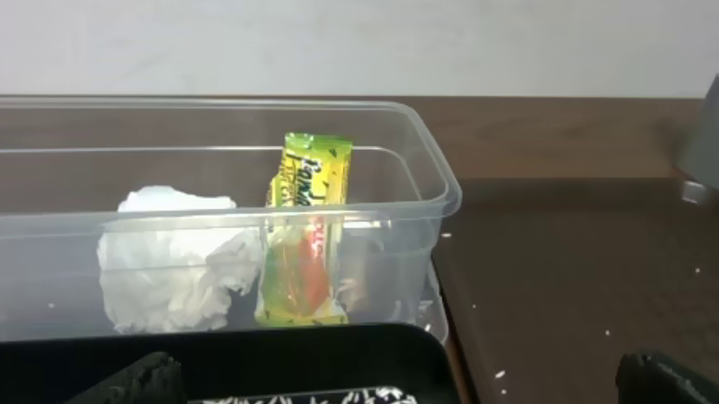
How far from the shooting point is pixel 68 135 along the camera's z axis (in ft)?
1.098

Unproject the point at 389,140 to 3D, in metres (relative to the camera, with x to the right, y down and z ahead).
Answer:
(0.021, -0.042, 0.348)

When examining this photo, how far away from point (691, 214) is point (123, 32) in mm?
574

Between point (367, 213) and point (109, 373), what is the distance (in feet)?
0.479

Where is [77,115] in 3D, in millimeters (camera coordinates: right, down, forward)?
(-173, -54, 328)

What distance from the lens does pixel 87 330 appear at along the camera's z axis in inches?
10.28

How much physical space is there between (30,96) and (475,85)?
491 mm

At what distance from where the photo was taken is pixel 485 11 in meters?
0.570

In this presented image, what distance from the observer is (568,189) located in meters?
0.453

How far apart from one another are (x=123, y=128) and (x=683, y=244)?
16.70 inches

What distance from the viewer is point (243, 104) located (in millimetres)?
339

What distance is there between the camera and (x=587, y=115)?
23.60 inches

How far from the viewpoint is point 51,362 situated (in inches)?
9.81

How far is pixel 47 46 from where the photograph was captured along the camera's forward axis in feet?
1.753

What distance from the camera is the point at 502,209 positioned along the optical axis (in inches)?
16.64

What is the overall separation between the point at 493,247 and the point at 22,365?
292mm

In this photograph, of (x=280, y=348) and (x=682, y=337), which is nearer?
(x=280, y=348)

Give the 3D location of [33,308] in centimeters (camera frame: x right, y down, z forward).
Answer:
(-15.1, 5.0, 24.8)

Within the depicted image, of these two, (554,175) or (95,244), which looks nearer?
(95,244)

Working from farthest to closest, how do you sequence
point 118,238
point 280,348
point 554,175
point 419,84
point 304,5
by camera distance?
point 419,84, point 304,5, point 554,175, point 280,348, point 118,238

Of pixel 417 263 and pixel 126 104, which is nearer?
pixel 417 263

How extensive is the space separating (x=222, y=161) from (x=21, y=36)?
32.4cm

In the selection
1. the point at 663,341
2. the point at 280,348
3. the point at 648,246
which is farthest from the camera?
the point at 648,246
